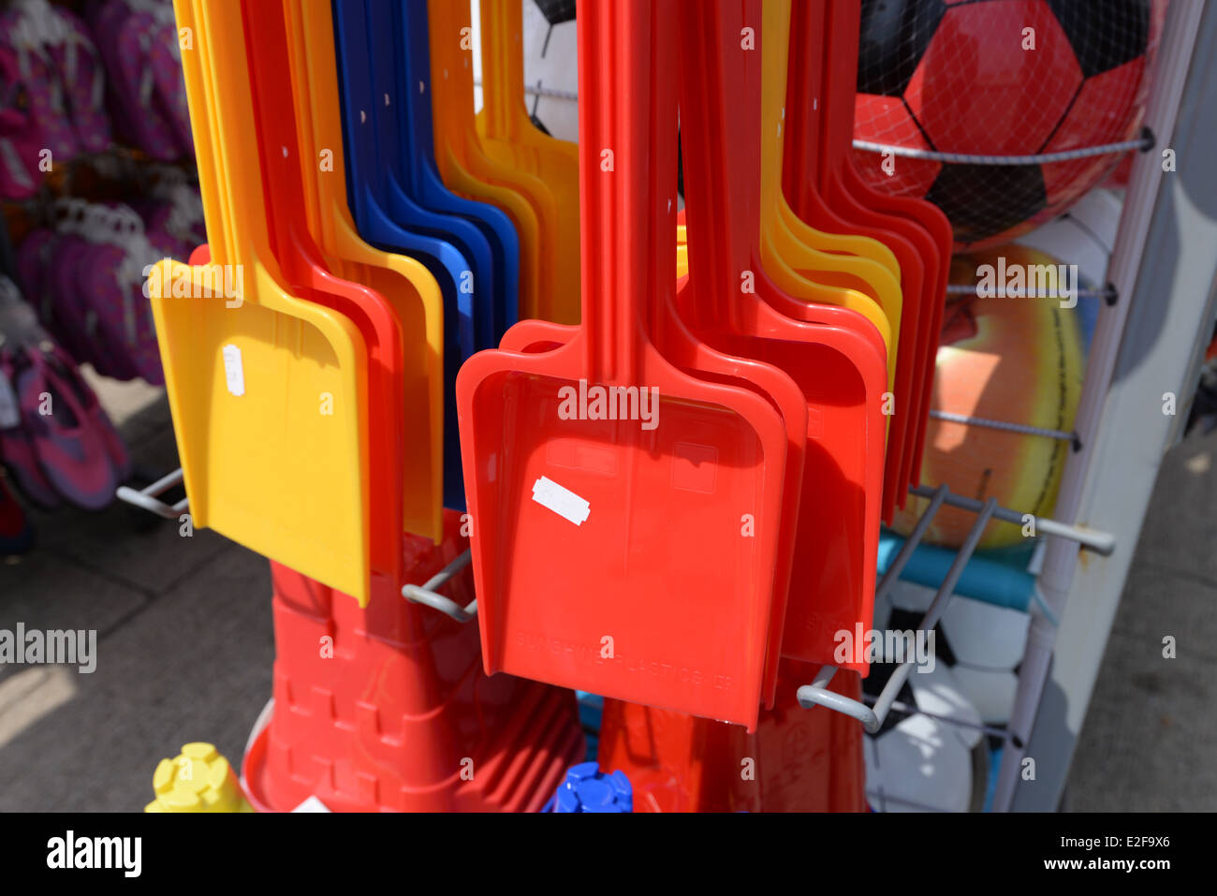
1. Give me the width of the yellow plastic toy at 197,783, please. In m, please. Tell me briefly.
Somewhere near 0.053 m.
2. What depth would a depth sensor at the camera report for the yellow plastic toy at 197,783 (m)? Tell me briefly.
0.802 m, roughly.
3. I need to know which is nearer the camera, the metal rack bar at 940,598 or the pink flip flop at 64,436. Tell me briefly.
Pretty sure it's the metal rack bar.
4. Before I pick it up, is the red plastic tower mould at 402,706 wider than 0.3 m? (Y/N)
N
